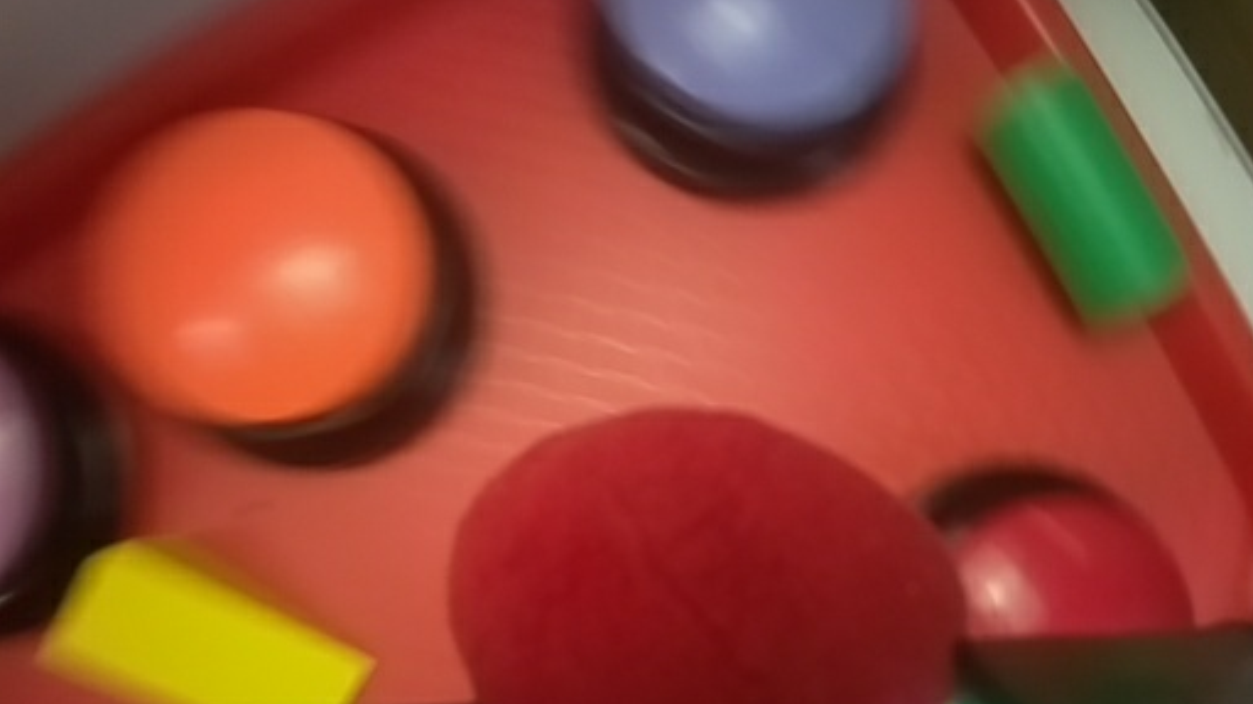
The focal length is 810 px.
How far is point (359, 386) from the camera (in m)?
0.182
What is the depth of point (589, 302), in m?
0.214
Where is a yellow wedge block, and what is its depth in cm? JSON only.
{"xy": [202, 641], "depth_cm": 19.3}
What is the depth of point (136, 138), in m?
0.200
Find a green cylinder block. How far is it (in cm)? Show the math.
Position in the image: (1085, 195)
Edges: (1027, 229), (1135, 165)
Size in the image = sqrt((1135 - 1027)^2 + (229 - 165)^2) = 126 px
Actual size ≈ 3.2 cm
Depth = focal length * actual size / size in the image = 810 * 3.2 / 126 = 20.6 cm
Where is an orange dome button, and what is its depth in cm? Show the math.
Position in the image: (266, 268)
Edges: (261, 109), (261, 435)
Size in the image = 435 - 109 = 326 px
Actual size ≈ 7.5 cm
Depth = focal length * actual size / size in the image = 810 * 7.5 / 326 = 18.6 cm
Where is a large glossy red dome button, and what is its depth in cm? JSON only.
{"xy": [1065, 562], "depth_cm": 19.2}
